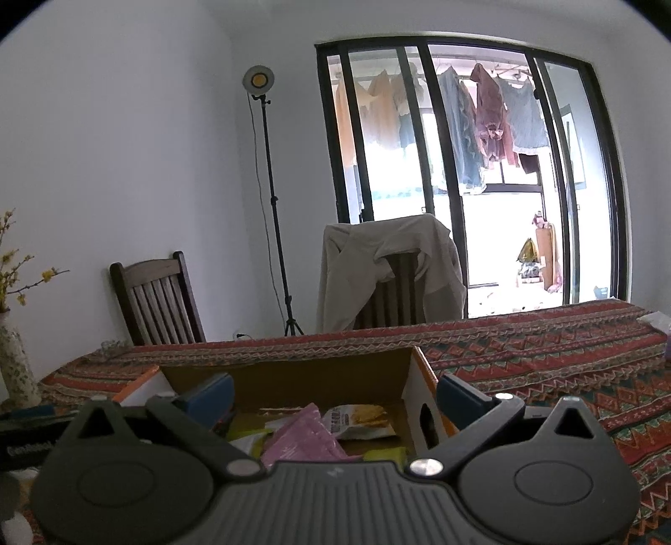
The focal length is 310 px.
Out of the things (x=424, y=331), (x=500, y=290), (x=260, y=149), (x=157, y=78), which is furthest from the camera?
(x=500, y=290)

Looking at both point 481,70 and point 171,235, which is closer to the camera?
point 171,235

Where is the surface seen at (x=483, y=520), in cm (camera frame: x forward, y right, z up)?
(3.8, 2.5, -3.6)

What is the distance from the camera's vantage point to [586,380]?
11.56 inches

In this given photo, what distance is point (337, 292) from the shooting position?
116.4 centimetres

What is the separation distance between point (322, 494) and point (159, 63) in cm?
158.4

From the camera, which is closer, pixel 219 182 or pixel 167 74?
pixel 167 74

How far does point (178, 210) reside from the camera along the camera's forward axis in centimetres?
117.7

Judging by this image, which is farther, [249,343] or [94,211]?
[94,211]

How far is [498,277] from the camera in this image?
3336 mm

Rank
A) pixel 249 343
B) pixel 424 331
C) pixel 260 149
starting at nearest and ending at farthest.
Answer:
pixel 424 331 < pixel 249 343 < pixel 260 149

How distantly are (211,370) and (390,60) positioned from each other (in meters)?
2.395

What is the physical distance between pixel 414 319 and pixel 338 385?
856 millimetres

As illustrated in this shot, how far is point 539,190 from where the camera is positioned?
10.183ft

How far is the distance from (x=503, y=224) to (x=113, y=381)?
3.775m

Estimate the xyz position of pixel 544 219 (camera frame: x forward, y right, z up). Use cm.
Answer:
(317.4, 259.8, 104.8)

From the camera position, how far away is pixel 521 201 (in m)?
3.162

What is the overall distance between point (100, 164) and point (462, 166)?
2357mm

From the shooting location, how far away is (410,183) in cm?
194.6

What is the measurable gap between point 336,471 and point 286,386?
30.7 cm

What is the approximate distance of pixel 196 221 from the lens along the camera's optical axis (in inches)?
52.16

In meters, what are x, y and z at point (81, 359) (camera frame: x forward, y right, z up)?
(0.597, -0.662, -0.147)

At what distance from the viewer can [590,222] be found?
1847mm
